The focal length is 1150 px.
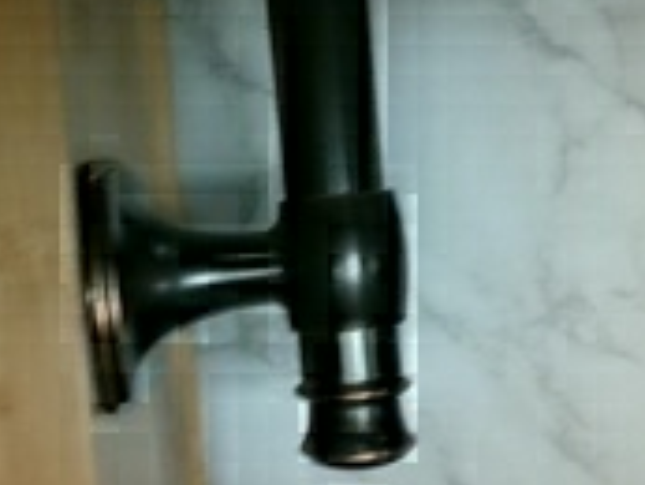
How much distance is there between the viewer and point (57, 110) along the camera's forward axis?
193mm

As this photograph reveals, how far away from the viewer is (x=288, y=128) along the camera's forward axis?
0.236 meters

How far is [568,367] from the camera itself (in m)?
0.326

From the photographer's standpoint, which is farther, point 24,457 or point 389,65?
point 389,65

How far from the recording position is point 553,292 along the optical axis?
12.81 inches

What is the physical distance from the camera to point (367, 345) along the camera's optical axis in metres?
0.236

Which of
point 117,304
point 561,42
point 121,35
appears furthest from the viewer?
point 561,42

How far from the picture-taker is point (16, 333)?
7.71 inches

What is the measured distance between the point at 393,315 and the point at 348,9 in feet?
0.206

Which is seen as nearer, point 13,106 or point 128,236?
point 13,106

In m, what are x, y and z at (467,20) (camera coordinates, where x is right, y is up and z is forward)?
(0.040, 0.061, 0.321)

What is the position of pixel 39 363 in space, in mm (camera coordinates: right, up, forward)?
(-49, -21, 196)

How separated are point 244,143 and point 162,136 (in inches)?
1.05

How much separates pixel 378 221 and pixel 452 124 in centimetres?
9.6

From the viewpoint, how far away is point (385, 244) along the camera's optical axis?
0.235m

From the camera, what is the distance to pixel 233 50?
1.056 ft

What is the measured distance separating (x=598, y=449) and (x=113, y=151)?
0.531 ft

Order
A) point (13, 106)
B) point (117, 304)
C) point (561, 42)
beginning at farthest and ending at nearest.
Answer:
point (561, 42), point (117, 304), point (13, 106)

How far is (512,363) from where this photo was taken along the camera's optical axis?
1.072ft

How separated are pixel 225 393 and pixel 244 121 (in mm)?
78

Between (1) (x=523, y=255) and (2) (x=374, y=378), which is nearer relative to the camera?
(2) (x=374, y=378)

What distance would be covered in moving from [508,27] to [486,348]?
89mm

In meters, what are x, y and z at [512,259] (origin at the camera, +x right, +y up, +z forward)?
(0.052, -0.005, 0.325)
